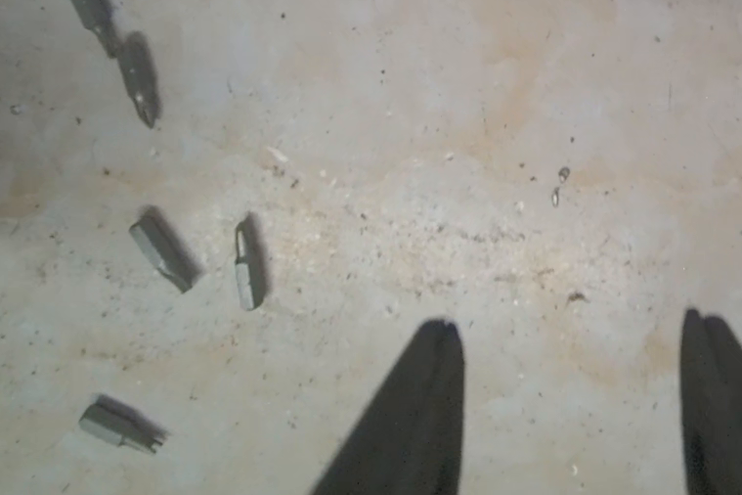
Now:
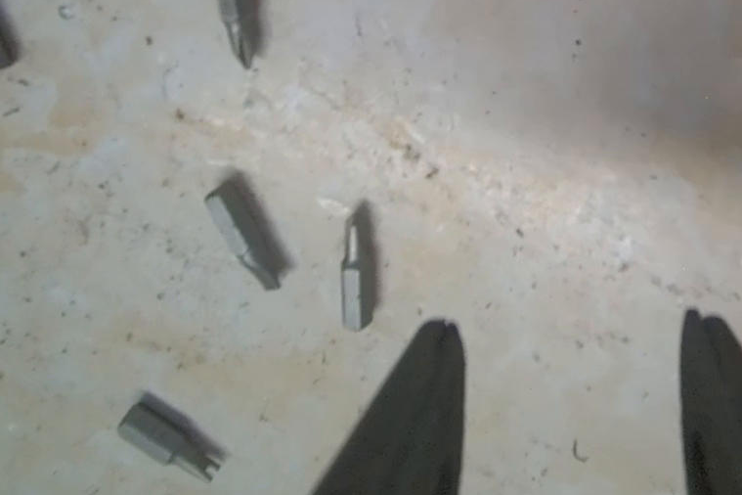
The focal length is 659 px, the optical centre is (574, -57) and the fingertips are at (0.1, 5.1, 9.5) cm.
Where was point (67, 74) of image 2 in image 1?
[20, 155]
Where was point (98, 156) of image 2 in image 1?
[47, 213]
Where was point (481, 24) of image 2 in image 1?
[315, 70]
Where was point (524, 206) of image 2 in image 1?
[363, 196]
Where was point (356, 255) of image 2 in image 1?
[245, 253]
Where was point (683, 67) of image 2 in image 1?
[457, 77]
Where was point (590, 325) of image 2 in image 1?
[424, 277]
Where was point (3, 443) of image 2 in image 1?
out of view
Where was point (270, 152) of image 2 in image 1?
[175, 188]
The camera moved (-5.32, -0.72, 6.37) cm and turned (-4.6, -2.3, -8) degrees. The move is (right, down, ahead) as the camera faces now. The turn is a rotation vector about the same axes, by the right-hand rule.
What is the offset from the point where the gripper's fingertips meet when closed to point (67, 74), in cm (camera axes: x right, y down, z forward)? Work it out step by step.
In image 1: (20, 155)
Lens distortion: small, but non-square pixels can throw off triangulation
Estimated depth ≈ 14.7 cm
Right of the camera ≈ -11.3 cm
Down from the camera ≈ 2.7 cm
Offset = (right, down, depth) - fingertips = (-11.3, 2.7, 14.7) - (0.1, 5.1, 9.5) = (-11.4, -2.4, 5.2) cm
Between the fingers? no
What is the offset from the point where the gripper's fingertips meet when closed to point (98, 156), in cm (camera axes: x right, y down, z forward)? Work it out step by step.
In image 1: (47, 213)
Lens distortion: small, but non-square pixels can throw off triangulation
Estimated depth ≈ 15.0 cm
Right of the camera ≈ -10.9 cm
Down from the camera ≈ 4.5 cm
Offset = (right, down, depth) - fingertips = (-10.9, 4.5, 15.0) - (0.1, 5.1, 9.5) = (-11.0, -0.6, 5.5) cm
Between the fingers? no
